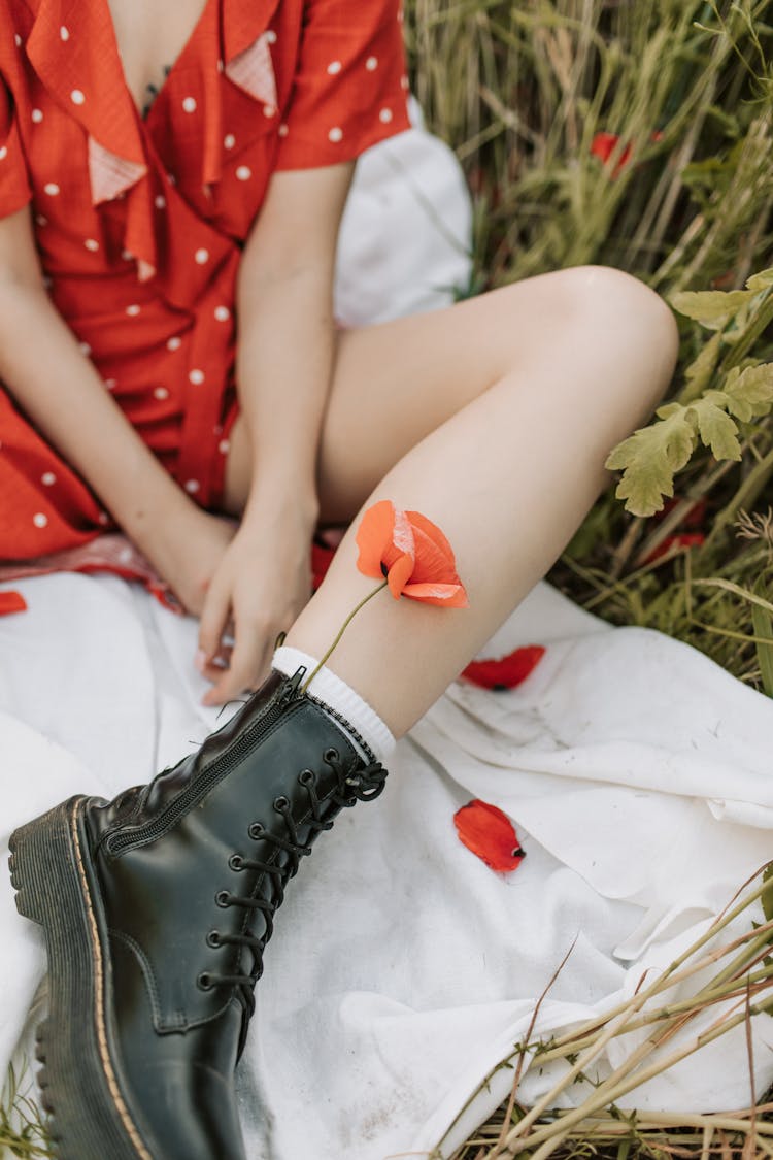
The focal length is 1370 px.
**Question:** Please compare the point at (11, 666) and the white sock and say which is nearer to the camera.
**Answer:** the white sock

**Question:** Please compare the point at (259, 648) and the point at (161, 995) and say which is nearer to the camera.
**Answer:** the point at (161, 995)

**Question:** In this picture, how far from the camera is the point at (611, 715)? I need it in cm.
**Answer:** 107.1 centimeters

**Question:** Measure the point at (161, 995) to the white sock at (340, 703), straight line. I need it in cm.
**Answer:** 21.3 centimeters

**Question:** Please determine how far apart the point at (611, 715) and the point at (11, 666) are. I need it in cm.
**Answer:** 46.4 centimeters

